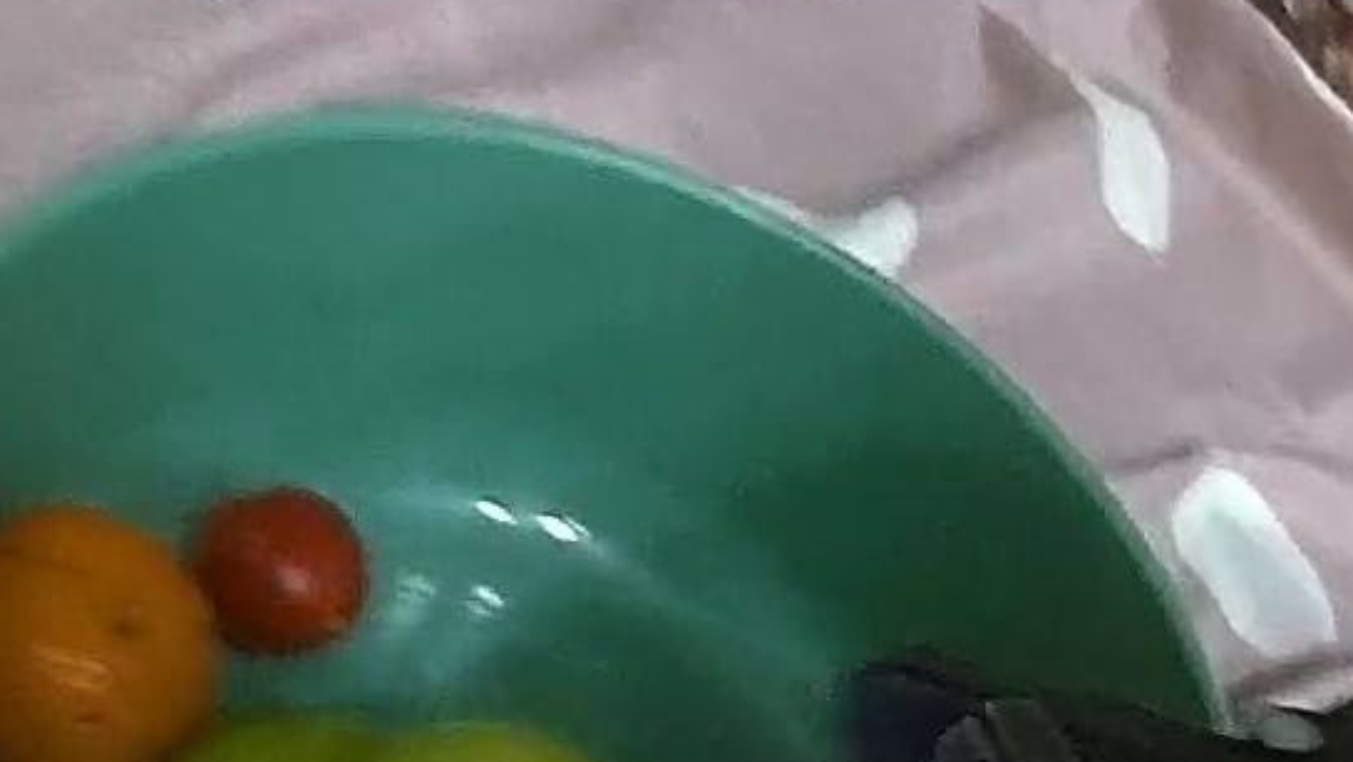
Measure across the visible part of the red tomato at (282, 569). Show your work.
Real span: about 2.7 cm
Edges: (248, 494), (317, 643)
Span in the image = sqrt((317 - 248)^2 + (643 - 494)^2) = 164 px
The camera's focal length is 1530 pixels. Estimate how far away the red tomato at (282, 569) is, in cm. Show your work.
Depth = focal length * real span / span in the image = 1530 * 2.7 / 164 = 25.2 cm
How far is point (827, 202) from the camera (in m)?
0.409
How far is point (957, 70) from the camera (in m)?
0.509
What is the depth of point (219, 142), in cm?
22.4
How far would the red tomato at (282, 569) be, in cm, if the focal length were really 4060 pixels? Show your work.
Depth = focal length * real span / span in the image = 4060 * 2.7 / 164 = 66.8 cm
